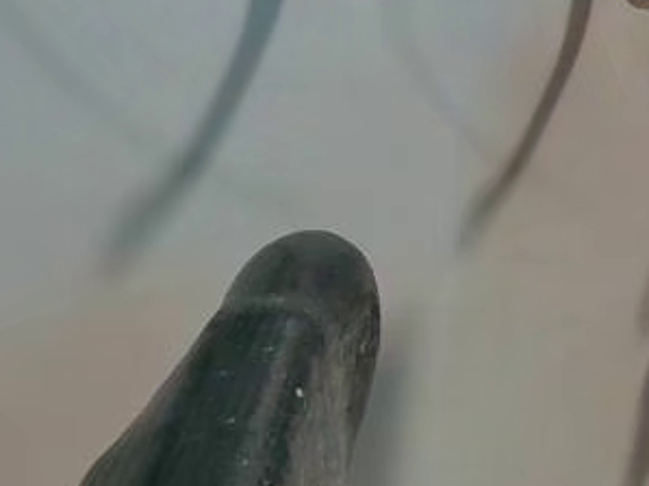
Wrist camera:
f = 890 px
Is it the case that the spot at x=561, y=116 lies farther from the camera than the spot at x=272, y=372?
yes
what is distance of the spot at x=331, y=454 to the camera
about 8.2 cm
Need the closer of the spot at x=133, y=198 and the spot at x=452, y=172 to the camera.
the spot at x=133, y=198
Looking at this photo, is the spot at x=630, y=37 or the spot at x=116, y=176 farther from where the picture was taken?
the spot at x=630, y=37
